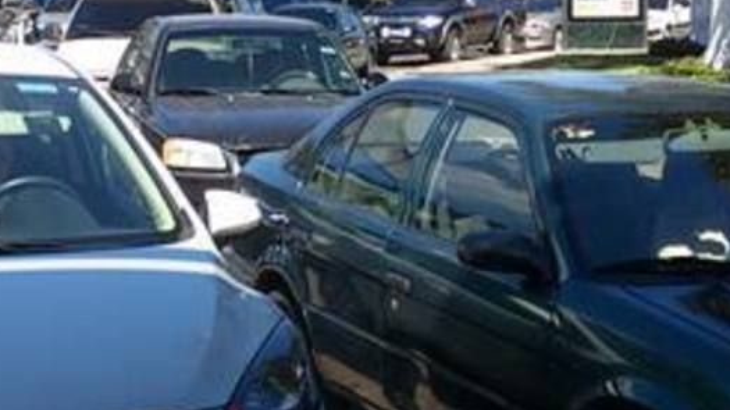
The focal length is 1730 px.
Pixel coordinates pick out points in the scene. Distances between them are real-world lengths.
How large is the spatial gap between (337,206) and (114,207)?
1625mm

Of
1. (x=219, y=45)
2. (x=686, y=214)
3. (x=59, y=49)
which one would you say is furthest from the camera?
(x=59, y=49)

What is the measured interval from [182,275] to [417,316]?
142cm

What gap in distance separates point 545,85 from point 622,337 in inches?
70.1

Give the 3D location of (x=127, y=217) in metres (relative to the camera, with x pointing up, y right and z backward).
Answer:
(-0.04, -0.71, -5.12)

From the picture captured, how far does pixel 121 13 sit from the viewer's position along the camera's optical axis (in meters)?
16.8

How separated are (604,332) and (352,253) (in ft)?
5.42

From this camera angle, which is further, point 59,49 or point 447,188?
point 59,49

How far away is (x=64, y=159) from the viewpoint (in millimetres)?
5375

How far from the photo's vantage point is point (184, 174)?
6.44 meters

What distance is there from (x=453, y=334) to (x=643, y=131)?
96 centimetres

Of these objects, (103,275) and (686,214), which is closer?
(103,275)

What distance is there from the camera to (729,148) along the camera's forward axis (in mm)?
5878

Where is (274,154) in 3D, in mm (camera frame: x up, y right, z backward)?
(228, -411, -7844)

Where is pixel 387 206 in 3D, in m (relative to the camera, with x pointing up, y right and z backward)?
(0.00, 0.08, -6.34)

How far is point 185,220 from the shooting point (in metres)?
5.10

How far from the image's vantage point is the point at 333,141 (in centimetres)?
703

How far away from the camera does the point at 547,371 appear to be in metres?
5.11

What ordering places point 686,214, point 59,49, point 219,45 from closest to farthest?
point 686,214, point 219,45, point 59,49

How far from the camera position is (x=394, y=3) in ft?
116

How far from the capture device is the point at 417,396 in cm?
583

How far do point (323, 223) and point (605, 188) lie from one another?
1443 millimetres
